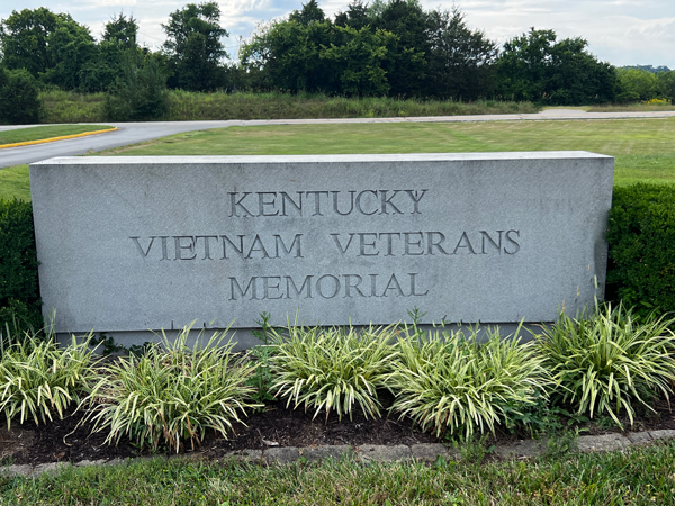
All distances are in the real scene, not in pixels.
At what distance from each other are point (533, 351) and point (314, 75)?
47.6m

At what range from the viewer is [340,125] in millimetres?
25750

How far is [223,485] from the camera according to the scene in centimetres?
291

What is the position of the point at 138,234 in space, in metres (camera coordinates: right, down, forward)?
(-1.47, -0.14, 4.52)

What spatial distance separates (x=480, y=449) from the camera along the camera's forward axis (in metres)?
3.19

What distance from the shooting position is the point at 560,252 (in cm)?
468

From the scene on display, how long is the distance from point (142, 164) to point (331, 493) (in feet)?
8.92

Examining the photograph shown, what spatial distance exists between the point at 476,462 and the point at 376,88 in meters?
46.6

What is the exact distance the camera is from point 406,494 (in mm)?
2785

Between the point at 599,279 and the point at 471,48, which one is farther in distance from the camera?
the point at 471,48

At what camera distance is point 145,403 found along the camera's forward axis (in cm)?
350

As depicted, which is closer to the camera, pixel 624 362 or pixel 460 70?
pixel 624 362

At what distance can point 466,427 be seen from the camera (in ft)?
11.3

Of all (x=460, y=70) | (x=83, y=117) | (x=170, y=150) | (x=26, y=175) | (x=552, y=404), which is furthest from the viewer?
(x=460, y=70)

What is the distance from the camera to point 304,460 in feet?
10.4

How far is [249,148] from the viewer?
15.5 metres

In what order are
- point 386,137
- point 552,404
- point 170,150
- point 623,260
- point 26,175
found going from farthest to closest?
point 386,137, point 170,150, point 26,175, point 623,260, point 552,404

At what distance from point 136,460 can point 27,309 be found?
1817 mm

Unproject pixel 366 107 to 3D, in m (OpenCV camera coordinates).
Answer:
(1.74, -8.81, 37.00)

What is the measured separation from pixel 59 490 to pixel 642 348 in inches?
135

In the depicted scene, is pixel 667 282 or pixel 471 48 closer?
pixel 667 282

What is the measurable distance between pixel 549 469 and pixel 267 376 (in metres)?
1.68

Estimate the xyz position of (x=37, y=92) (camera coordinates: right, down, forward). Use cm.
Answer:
(-1647, -881, 3359)
